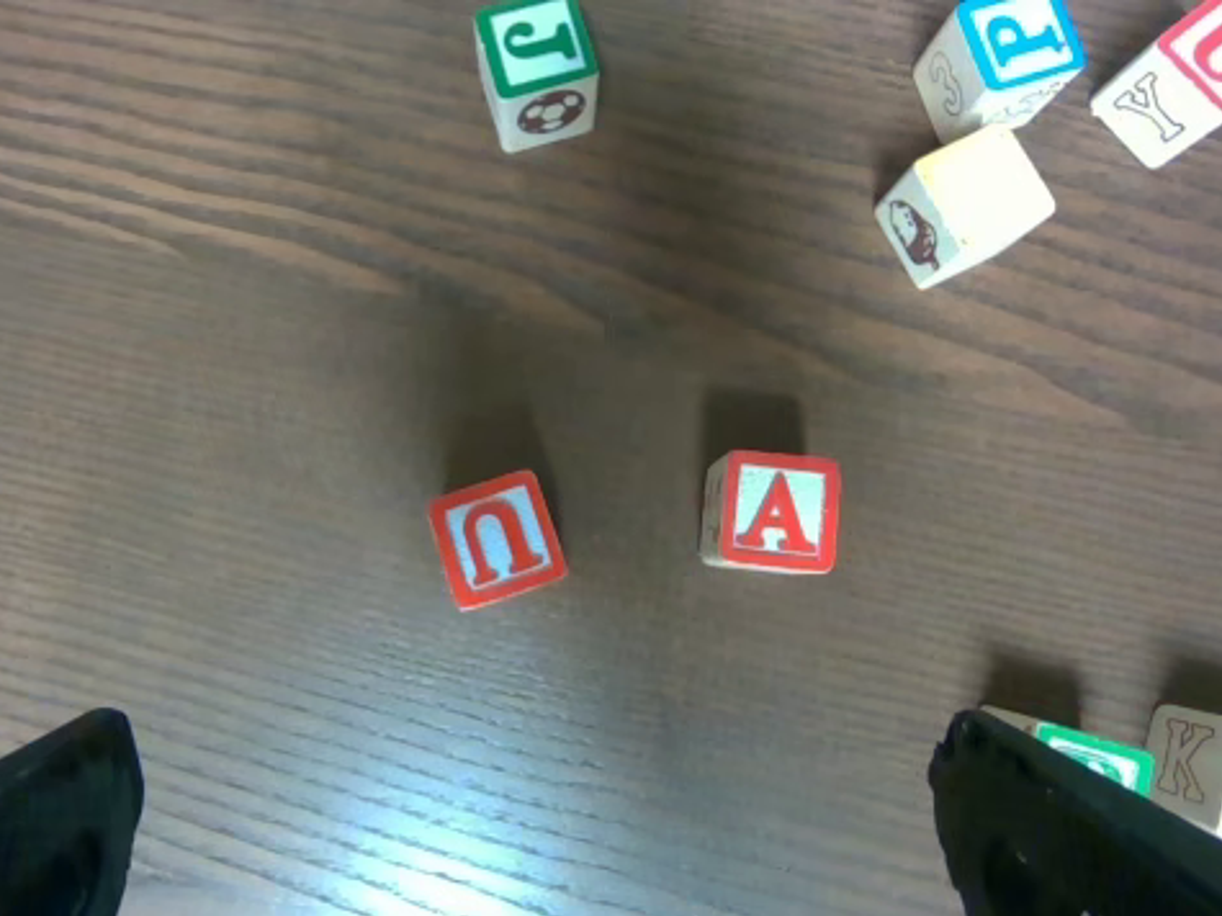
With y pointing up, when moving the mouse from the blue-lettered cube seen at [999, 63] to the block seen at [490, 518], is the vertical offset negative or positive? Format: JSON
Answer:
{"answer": "negative"}
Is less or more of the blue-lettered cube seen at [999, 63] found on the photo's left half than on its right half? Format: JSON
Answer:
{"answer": "less"}
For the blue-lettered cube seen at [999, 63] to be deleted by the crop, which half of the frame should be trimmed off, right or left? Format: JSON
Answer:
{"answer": "right"}
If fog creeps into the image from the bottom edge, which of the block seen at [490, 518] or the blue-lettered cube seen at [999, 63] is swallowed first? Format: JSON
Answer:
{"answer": "the block"}
